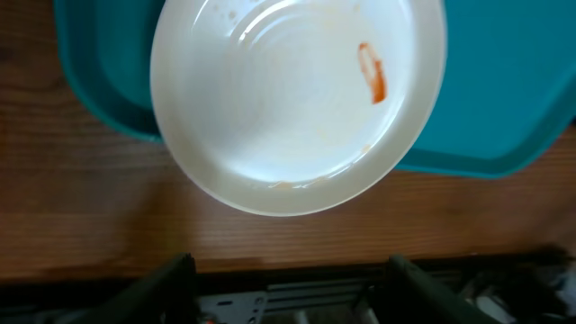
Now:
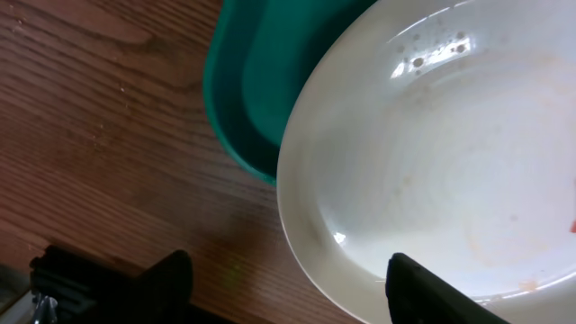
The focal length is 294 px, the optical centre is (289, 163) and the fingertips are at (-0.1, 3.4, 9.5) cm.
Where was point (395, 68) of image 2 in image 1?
[217, 24]
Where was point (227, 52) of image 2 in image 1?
[76, 45]
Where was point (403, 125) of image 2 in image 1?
[241, 64]
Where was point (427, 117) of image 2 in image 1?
[255, 54]
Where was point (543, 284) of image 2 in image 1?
[372, 144]
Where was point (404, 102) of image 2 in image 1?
[234, 47]
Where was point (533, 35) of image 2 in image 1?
out of view
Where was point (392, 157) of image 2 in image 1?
[243, 90]
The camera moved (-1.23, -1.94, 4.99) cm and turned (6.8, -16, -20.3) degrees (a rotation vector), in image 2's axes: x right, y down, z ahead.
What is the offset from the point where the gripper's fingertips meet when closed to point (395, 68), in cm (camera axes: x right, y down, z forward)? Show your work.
In image 1: (217, 24)
Lens distortion: small
Without the rotation = (217, 24) rotated by (-6.8, 16, 20.3) degrees = (344, 64)
Parallax in x = 344 - 395 = -51 px
Pixels from centre = 344 - 289 = 55 px
Depth = (focal length * move right - pixels from centre * move ahead) / parallax = (294 * (-1.23) - 55 * 4.99) / (-51) = (-361.62 - 274.45) / (-51) = -636.07 / (-51) = 12.5 cm
Right of the camera = (x - centre x) * depth / focal length = (395 - 289) * 12.5 / 294 = 4.5 cm
Down from the camera = (y - centre y) * depth / focal length = (68 - 163) * 12.5 / 294 = -4.0 cm
Offset = (right, down, depth) - fingertips = (4.5, -4.0, 12.5) - (-0.1, 3.4, 9.5) = (4.6, -7.4, 3.0) cm
Would closing now pinch that exact spot? no
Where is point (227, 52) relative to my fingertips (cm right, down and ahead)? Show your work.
In image 1: (76, 45)
Lens distortion: small
Without the rotation = (76, 45) rotated by (-6.8, 16, 20.3) degrees = (225, 53)
Parallax in x = 225 - 227 = -2 px, too small to triangulate
Depth ≈ 13.2 cm
Right of the camera = (x - centre x) * depth / focal length = (227 - 289) * 13.2 / 294 = -2.8 cm
Down from the camera = (y - centre y) * depth / focal length = (52 - 163) * 13.2 / 294 = -5.0 cm
Offset = (right, down, depth) - fingertips = (-2.8, -5.0, 13.2) - (-0.1, 3.4, 9.5) = (-2.7, -8.4, 3.7) cm
Would closing now pinch that exact spot? no
